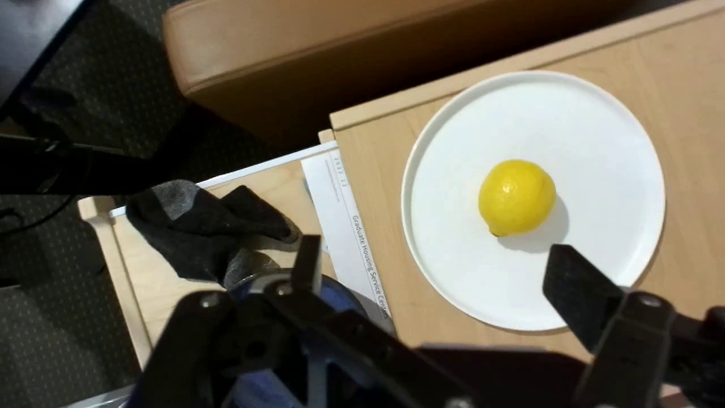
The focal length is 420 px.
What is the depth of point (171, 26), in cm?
47.9
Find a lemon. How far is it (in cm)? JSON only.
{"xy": [516, 196], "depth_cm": 37.3}
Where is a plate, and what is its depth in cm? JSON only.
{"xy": [594, 165], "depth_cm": 42.8}
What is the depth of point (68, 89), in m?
1.201
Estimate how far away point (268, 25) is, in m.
0.467
